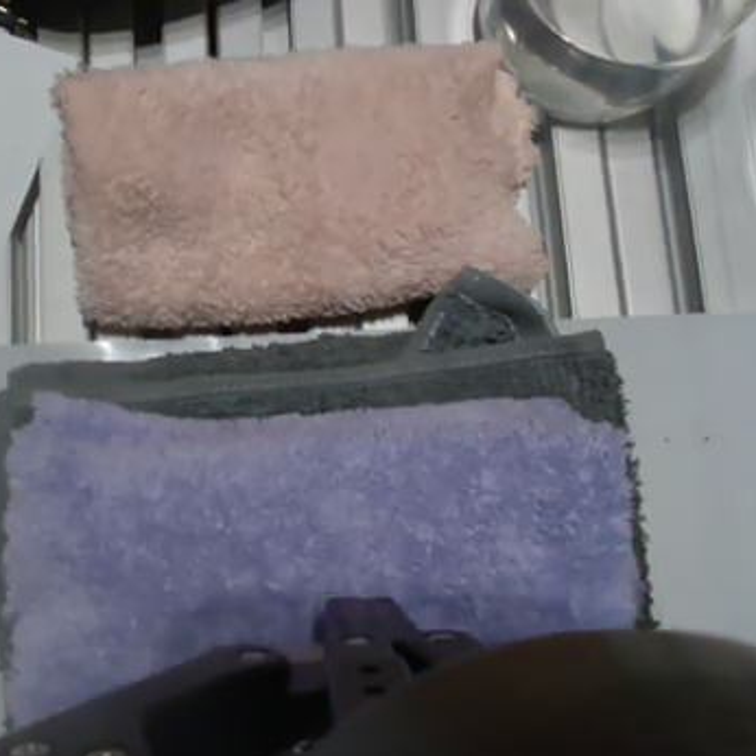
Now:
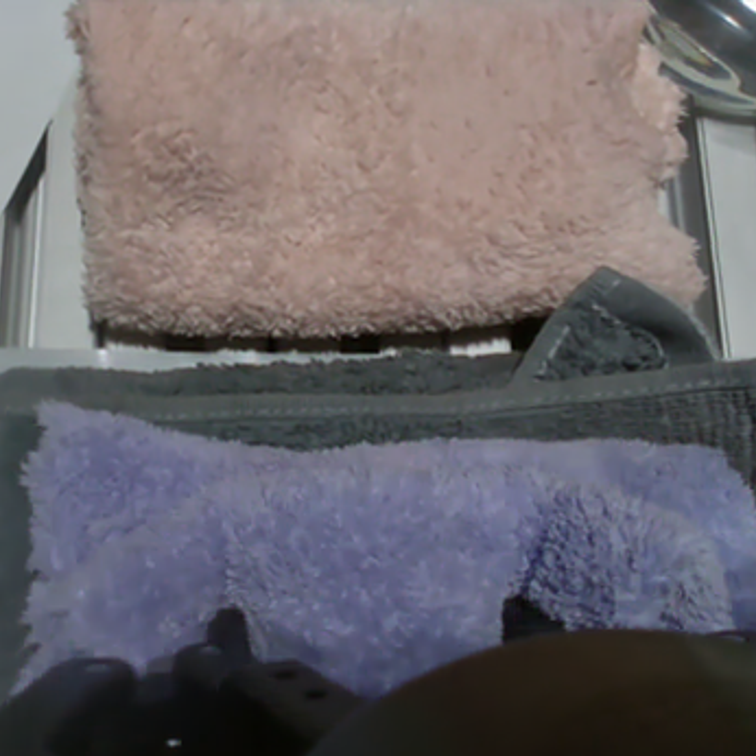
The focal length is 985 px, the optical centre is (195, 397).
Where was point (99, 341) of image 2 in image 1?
[91, 335]
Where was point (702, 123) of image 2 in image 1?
[556, 130]
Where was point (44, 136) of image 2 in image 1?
[37, 171]
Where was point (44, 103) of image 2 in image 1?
[34, 144]
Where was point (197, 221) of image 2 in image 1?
[160, 243]
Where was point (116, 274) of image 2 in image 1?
[101, 287]
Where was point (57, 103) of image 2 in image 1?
[45, 149]
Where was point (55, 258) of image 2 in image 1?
[53, 271]
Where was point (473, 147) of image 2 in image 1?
[365, 174]
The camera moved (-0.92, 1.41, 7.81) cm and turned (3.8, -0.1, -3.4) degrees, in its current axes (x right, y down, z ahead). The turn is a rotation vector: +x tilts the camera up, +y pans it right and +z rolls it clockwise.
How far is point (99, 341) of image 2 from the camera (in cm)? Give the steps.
Same point in image 1: (91, 335)
Lens distortion: small
Without the rotation = (91, 335) rotated by (-3.8, 0.1, 3.4) degrees = (95, 394)
Parallax in y = 394 - 341 = 53 px
Pixels from centre = 394 - 397 = -3 px
Depth = (focal length × move down - pixels from centre × move ahead) / parallax = (985 × 1.41 - (-3) × 7.81) / 53 = (1388.85 - (-23.43)) / 53 = 1412.28 / 53 = 26.6 cm
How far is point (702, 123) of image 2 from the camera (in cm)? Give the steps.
Same point in image 1: (556, 130)
Lens distortion: small
Without the rotation = (556, 130) rotated by (-3.8, 0.1, 3.4) degrees = (566, 220)
Parallax in x = 566 - 702 = -136 px
Pixels from centre = 566 - 195 = 371 px
Depth = (focal length × move right - pixels from centre × move ahead) / parallax = (985 × (-0.92) - 371 × 7.81) / (-136) = (-906.2 - 2897.51) / (-136) = -3803.71 / (-136) = 28.0 cm
